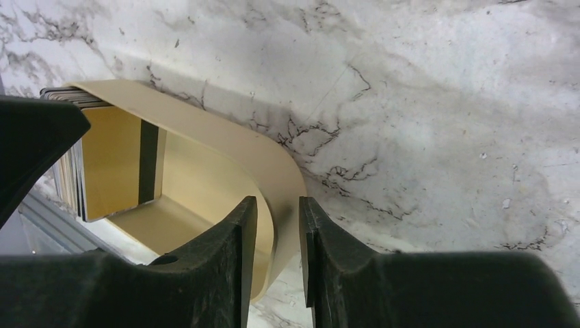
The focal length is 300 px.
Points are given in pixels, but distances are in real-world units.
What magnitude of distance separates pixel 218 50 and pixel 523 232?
0.182 metres

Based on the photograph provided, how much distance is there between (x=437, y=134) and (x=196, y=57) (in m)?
0.147

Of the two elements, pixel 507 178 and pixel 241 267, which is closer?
pixel 241 267

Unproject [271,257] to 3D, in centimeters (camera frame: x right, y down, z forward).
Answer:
(-1.0, 4.6, 14.9)

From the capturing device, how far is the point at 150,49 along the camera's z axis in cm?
20.3

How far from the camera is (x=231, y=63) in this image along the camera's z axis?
17.4 cm

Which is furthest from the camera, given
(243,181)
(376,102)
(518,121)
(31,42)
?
(31,42)

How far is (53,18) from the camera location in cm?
24.6

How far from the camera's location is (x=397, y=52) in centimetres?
13.0

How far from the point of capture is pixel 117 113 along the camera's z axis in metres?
0.182

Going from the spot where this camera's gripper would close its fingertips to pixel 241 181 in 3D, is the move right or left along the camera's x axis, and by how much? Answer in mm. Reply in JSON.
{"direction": "left", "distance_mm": 26}

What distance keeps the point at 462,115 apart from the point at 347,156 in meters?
0.056

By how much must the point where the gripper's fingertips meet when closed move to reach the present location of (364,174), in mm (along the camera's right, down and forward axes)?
(45, -14, 8)

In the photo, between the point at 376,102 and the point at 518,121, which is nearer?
the point at 518,121

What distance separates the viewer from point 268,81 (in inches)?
6.54

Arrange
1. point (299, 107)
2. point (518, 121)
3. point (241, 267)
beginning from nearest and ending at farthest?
point (241, 267) < point (518, 121) < point (299, 107)

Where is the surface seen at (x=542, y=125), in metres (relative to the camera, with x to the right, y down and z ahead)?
(0.097, -0.016, 0.114)

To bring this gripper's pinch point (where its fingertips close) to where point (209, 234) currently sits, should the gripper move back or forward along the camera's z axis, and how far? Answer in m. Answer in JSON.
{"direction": "back", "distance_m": 0.054}

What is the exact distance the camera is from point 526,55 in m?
0.109

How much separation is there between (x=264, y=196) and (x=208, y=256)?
66 mm

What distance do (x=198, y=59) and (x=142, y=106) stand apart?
0.147 feet

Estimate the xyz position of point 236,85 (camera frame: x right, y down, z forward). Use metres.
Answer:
(-0.034, -0.049, 0.178)

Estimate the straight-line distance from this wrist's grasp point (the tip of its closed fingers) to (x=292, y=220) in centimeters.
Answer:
1.5

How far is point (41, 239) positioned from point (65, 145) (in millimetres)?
442

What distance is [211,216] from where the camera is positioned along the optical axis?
22.3 centimetres

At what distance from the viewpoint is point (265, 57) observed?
0.162m

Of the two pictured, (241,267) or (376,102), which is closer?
(241,267)
